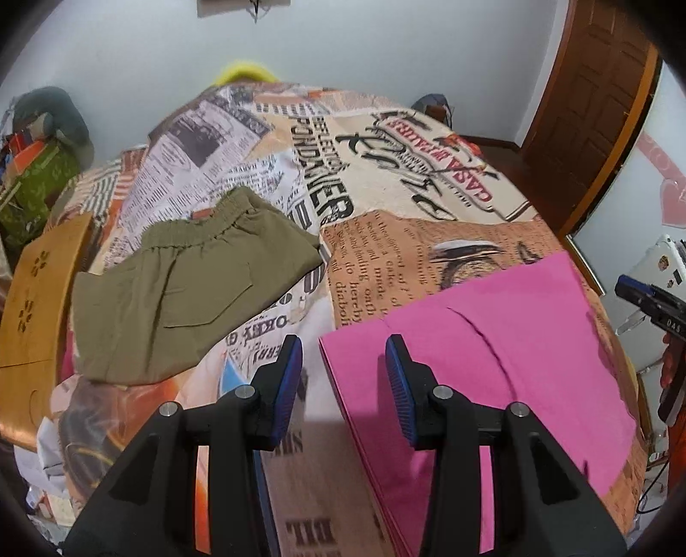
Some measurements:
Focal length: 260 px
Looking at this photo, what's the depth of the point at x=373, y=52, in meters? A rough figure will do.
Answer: around 0.99 m
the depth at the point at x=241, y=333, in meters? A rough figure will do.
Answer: around 0.21 m
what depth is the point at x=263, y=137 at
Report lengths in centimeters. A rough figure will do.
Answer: around 39 cm
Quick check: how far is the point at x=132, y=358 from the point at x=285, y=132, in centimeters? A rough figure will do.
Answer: around 42 cm
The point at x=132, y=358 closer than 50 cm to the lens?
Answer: yes
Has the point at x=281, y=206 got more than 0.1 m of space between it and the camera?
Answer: yes
